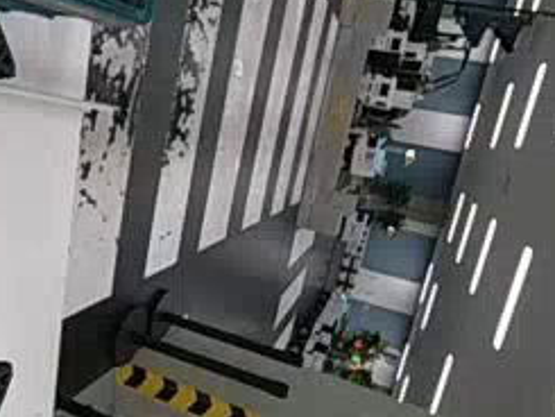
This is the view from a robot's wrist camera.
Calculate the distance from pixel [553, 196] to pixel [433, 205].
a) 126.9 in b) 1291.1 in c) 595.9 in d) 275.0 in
d
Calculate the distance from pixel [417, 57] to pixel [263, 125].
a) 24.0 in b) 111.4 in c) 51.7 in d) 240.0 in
d
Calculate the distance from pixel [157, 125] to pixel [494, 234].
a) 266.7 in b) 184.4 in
a
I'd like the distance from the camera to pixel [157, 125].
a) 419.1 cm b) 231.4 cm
b
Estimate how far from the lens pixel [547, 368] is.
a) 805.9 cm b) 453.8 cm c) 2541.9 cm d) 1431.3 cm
b
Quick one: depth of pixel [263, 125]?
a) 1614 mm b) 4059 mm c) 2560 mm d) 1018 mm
b
